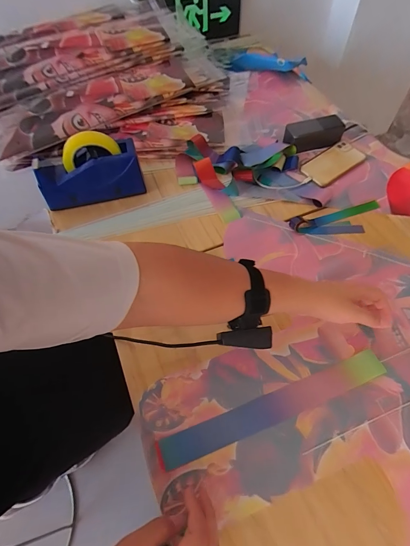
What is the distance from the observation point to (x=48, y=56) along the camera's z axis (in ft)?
2.406

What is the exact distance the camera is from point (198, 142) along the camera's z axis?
28.33 inches

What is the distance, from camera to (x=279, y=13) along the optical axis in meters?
1.046

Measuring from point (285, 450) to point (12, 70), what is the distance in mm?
919

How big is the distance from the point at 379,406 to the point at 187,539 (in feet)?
1.000

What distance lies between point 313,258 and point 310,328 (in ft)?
0.455

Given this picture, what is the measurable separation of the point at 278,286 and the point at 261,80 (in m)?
0.744

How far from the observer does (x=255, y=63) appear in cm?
87.8

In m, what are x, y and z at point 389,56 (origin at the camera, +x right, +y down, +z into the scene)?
(0.743, -0.874, 1.245)

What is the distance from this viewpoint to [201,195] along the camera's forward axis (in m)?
0.656

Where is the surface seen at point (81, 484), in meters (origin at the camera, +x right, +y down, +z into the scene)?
(-0.327, 0.560, 0.820)

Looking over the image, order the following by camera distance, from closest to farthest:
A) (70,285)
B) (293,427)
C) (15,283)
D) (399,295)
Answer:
(15,283)
(70,285)
(293,427)
(399,295)

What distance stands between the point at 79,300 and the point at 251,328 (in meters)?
0.217

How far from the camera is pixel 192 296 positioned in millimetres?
333

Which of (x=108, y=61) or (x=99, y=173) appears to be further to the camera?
(x=108, y=61)

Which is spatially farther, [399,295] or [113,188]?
[113,188]

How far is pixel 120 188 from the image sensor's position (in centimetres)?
63.2

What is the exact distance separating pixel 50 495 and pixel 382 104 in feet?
6.223

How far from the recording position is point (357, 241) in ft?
1.937

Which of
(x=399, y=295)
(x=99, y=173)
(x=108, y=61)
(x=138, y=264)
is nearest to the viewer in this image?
(x=138, y=264)

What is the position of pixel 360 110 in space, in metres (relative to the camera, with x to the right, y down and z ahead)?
(0.717, -0.752, 1.428)

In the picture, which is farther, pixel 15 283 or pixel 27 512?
pixel 27 512

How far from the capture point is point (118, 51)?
2.382 feet
